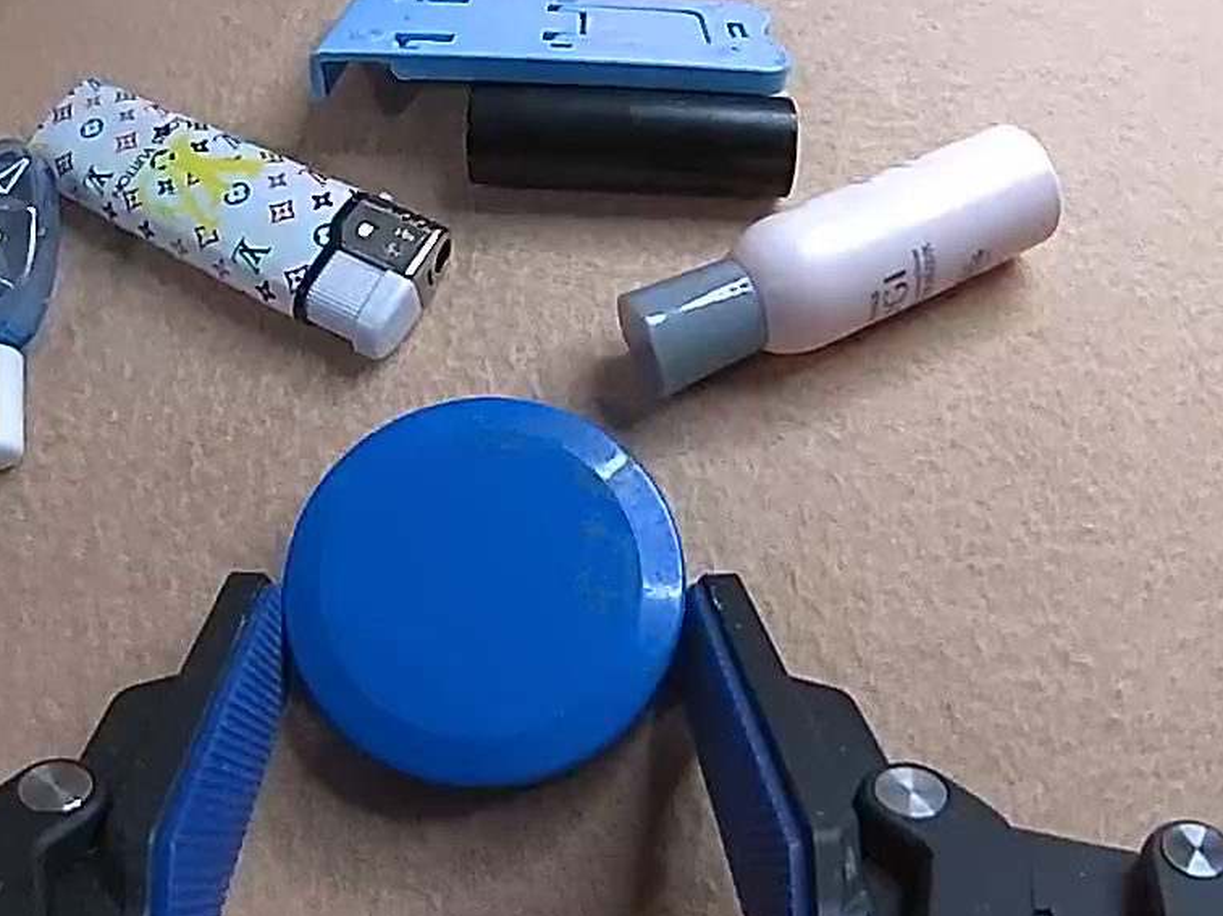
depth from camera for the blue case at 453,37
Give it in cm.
15.9 centimetres
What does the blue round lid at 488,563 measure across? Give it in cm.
4.8 centimetres
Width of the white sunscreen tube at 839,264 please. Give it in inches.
0.8 inches
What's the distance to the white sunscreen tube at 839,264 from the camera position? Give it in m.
0.130 metres
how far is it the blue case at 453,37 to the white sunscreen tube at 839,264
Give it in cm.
7.2 centimetres
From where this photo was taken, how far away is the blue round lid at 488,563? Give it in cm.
11.6 centimetres
